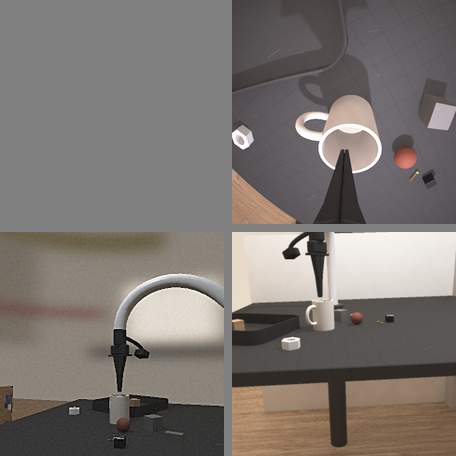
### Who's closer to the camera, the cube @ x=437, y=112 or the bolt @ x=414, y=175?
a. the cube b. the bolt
a.

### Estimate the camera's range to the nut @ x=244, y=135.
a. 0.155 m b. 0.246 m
b.

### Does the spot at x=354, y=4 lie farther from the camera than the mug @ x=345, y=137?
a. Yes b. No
b.

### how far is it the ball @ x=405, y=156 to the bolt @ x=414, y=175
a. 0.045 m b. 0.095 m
b.

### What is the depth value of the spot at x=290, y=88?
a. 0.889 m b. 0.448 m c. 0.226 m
c.

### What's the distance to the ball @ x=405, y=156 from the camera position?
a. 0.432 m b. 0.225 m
b.

